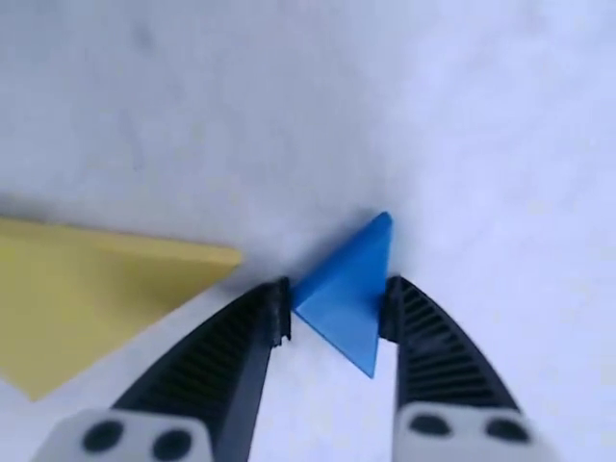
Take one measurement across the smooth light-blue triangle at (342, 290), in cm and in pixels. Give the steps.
Physical size: about 2.3 cm
Edge pixels: (296, 285), (382, 295)
Size in the image = sqrt((382 - 296)^2 + (295 - 285)^2) = 87 px
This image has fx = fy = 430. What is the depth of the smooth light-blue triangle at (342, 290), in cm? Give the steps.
Distance from the camera = focal length * physical size / size in the image = 430 * 2.3 / 87 = 11.4 cm
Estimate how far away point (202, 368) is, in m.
0.093
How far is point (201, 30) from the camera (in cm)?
8.9
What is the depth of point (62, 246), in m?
0.103
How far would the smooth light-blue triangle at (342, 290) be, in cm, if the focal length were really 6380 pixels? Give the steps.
Distance from the camera = focal length * physical size / size in the image = 6380 * 2.3 / 87 = 168.7 cm
